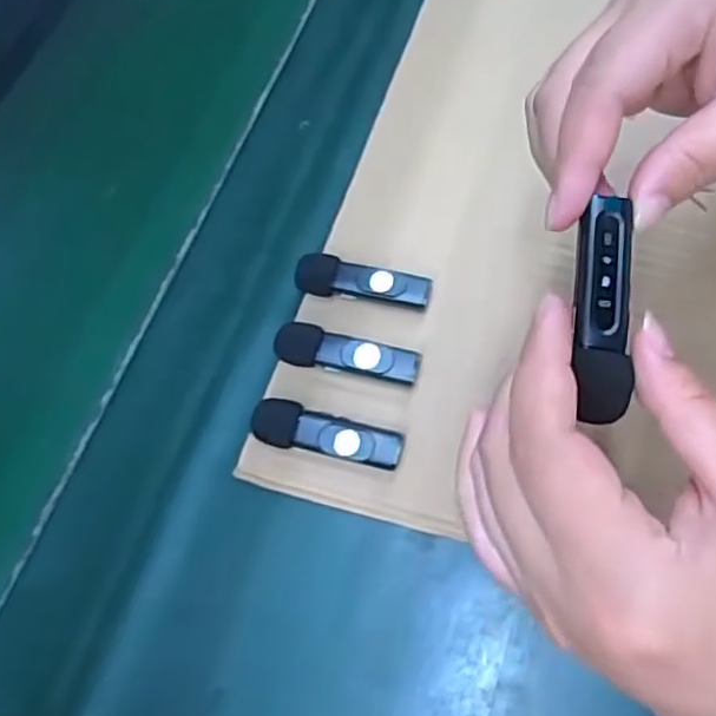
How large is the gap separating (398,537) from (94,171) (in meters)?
0.389

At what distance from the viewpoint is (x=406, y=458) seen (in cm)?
32.8

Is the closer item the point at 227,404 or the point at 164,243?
the point at 227,404

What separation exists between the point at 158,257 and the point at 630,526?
478 millimetres

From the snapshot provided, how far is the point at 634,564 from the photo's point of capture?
16.3cm

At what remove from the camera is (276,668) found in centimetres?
32.4

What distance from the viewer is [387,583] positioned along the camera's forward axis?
0.320 m

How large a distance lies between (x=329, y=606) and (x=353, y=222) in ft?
0.556

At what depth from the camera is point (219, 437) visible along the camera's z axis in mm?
349

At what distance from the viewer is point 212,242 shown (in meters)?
0.386

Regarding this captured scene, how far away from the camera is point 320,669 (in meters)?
0.320

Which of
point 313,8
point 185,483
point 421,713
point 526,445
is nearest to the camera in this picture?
point 526,445

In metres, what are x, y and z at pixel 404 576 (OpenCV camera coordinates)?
(0.022, 0.085, 0.319)

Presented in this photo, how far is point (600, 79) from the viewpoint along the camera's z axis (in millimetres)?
179

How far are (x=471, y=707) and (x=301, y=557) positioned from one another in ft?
0.288

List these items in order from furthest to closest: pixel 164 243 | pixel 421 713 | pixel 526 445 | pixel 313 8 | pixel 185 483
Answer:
pixel 164 243
pixel 313 8
pixel 185 483
pixel 421 713
pixel 526 445

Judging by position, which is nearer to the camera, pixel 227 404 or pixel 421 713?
pixel 421 713

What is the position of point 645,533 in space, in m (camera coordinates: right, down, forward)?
(0.066, 0.039, 0.165)

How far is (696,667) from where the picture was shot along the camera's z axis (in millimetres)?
163

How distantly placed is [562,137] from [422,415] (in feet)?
0.550

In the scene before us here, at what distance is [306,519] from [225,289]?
119mm

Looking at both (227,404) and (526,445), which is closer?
(526,445)

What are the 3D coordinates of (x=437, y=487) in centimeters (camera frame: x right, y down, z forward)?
(3.6, 5.3, 32.4)
